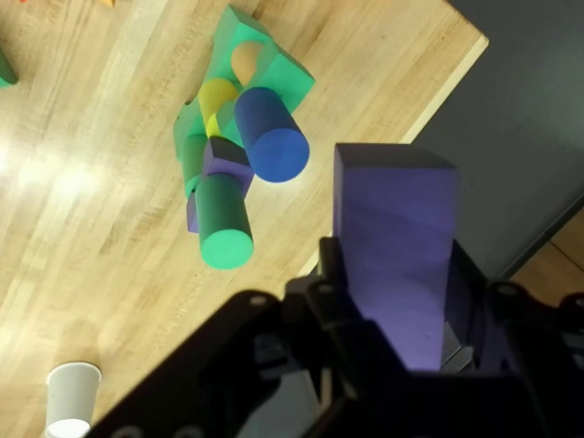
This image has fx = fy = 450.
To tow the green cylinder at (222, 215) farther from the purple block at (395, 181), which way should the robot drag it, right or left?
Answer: left
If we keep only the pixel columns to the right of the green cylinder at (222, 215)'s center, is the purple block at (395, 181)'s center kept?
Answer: yes
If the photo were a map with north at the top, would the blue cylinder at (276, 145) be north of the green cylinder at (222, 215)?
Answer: yes
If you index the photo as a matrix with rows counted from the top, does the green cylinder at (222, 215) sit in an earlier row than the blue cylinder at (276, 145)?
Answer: no
